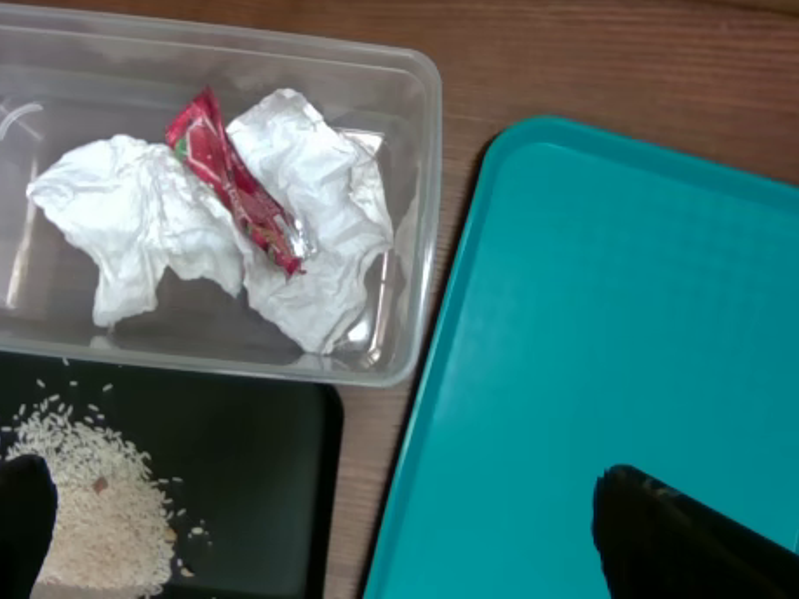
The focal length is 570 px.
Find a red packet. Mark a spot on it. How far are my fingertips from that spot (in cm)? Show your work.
Where the fingertips would meet: at (321, 488), depth ≈ 9.5 cm
Red packet: at (195, 131), depth ≈ 36.6 cm
Ahead = object depth - fingertip depth = 36.6 - 9.5 = 27.1 cm
Right of the fingertips ≈ -8.4 cm
Down from the fingertips ≈ -13.5 cm
Distance = sqrt(ahead^2 + right^2 + down^2) = sqrt(27.1^2 + (-8.4)^2 + (-13.5)^2) = 31.4 cm
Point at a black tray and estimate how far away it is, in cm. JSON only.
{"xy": [239, 434], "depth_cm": 39.2}
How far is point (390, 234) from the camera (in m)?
0.38
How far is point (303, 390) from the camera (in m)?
0.40
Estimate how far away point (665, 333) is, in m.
0.41
